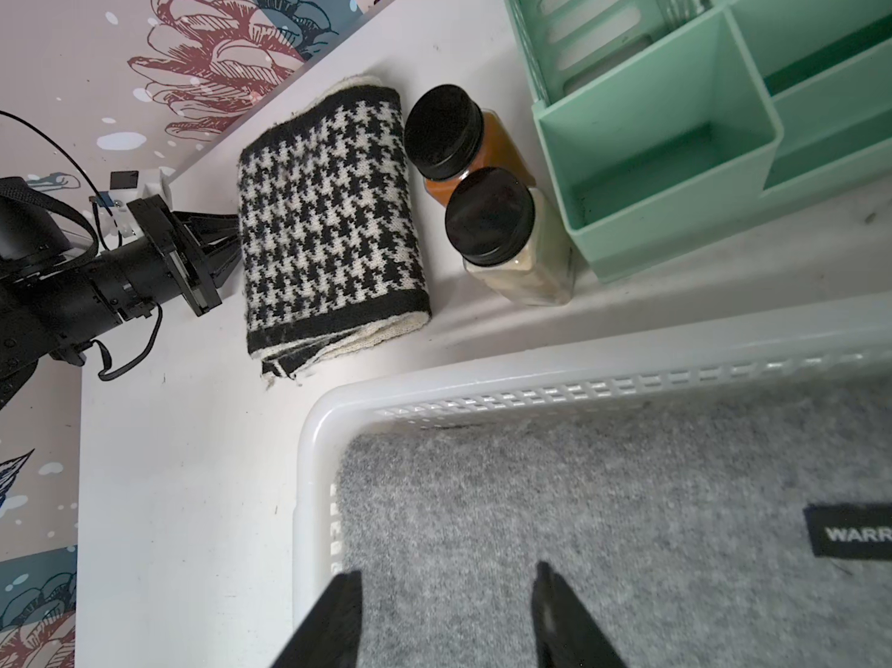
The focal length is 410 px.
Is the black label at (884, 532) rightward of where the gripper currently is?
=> yes
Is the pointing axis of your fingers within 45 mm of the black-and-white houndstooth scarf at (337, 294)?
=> no
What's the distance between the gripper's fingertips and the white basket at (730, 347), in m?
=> 0.124 m, roughly.
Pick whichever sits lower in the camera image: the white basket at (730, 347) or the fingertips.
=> The fingertips are lower in the camera image.
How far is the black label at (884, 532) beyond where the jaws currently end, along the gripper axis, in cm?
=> Still 3.3 cm.
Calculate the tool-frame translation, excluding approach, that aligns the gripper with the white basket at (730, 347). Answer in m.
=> Move 0.100 m to the right and 0.028 m up.
